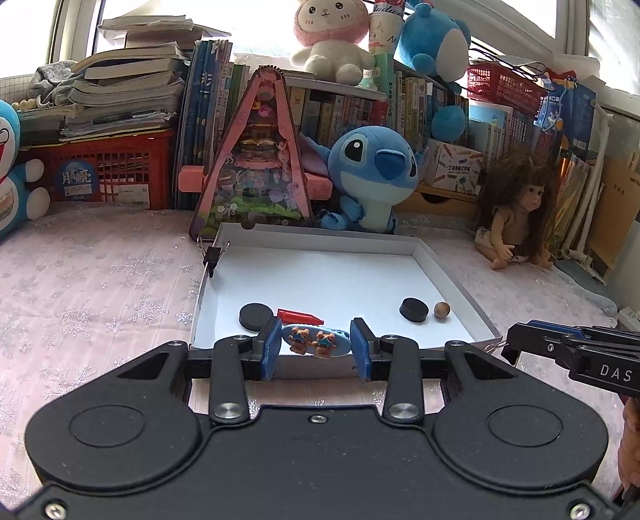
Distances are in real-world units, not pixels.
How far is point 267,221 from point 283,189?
0.051 metres

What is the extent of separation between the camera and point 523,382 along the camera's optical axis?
0.060 metres

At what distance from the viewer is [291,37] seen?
0.531m

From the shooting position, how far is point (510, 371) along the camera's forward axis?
0.070 meters

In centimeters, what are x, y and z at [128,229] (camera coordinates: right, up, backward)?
(-28.3, 3.4, -38.1)

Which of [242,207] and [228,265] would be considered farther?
[242,207]

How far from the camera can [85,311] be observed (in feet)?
0.763

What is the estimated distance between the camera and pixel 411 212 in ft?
1.865

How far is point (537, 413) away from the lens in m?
0.048

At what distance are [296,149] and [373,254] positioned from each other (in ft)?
0.628

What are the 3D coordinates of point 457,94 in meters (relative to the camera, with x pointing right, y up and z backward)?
(0.302, 0.342, -0.531)

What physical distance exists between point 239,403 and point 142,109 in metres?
0.463

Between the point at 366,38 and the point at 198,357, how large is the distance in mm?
642

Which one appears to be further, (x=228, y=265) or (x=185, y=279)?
(x=228, y=265)

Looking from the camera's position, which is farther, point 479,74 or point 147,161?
point 479,74

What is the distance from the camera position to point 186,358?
86 mm

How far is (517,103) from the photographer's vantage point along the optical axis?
0.534 metres

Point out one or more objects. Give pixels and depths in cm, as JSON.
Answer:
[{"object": "brown nut", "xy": [441, 310], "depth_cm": 32.9}, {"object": "doll", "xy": [516, 208], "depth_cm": 50.6}, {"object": "Stitch plush", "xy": [372, 172], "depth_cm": 40.9}, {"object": "red crate", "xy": [108, 172], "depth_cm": 40.0}, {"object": "pink triangular toy house", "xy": [256, 160], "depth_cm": 38.7}, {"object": "shallow white box", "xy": [452, 276], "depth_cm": 37.3}]
